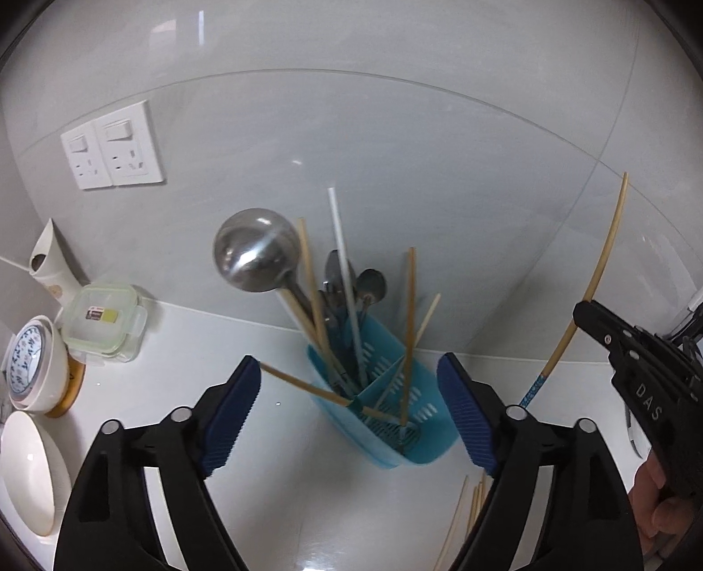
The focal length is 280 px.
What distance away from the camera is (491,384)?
0.376 meters

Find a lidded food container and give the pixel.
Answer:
(104, 323)

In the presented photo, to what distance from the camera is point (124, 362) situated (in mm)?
319

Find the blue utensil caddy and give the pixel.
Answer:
(337, 408)

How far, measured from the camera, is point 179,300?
39.0 centimetres

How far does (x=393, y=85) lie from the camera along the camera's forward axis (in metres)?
0.145

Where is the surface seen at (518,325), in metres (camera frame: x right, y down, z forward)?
(0.233, 0.054, 0.332)

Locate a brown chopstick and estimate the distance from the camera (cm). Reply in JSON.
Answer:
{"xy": [411, 328], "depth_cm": 24.0}

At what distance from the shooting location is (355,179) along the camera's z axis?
0.207 m

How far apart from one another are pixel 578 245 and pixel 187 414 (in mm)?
335

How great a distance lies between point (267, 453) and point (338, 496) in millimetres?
105

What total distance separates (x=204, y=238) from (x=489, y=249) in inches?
11.83

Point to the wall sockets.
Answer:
(113, 151)

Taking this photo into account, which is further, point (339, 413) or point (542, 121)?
point (339, 413)

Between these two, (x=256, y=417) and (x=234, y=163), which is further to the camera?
(x=256, y=417)

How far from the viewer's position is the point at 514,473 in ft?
0.158

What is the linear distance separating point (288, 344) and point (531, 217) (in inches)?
13.67

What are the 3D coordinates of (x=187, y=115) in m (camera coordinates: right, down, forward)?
(-0.134, -0.140, 0.164)

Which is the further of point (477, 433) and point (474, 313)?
point (474, 313)

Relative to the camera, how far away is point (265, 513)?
0.772ft

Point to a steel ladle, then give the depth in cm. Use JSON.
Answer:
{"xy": [256, 250], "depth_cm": 18.4}

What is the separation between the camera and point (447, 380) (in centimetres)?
10.3
